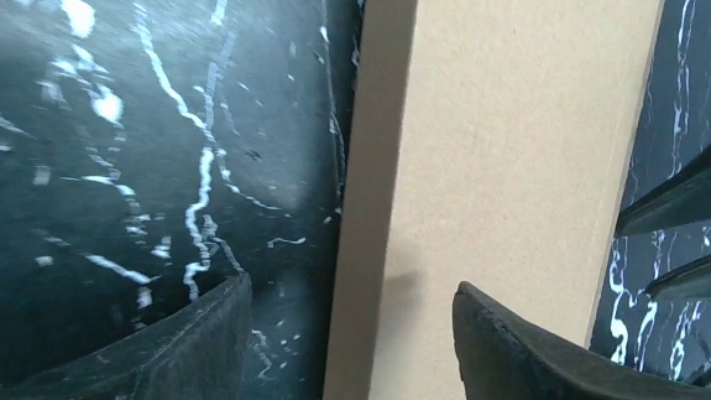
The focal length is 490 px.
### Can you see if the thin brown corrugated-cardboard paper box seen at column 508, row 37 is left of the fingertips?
no

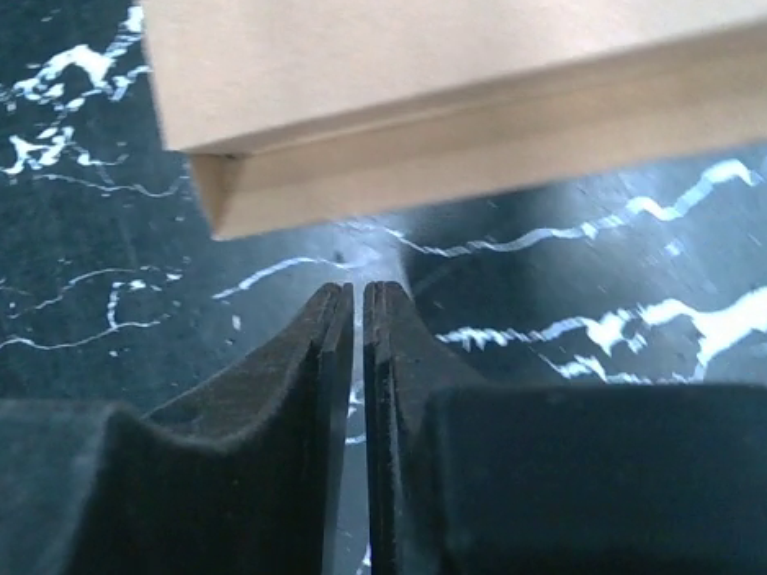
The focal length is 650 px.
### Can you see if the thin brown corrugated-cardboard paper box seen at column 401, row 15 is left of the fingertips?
no

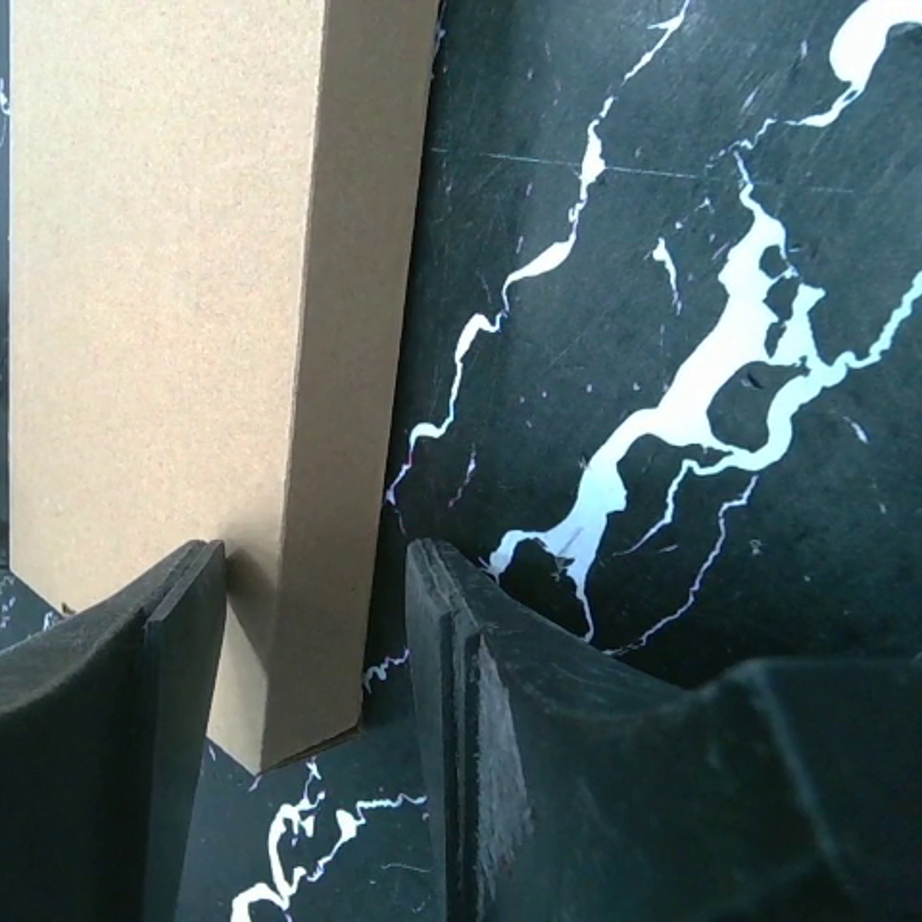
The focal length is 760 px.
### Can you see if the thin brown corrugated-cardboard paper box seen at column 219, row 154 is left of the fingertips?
yes

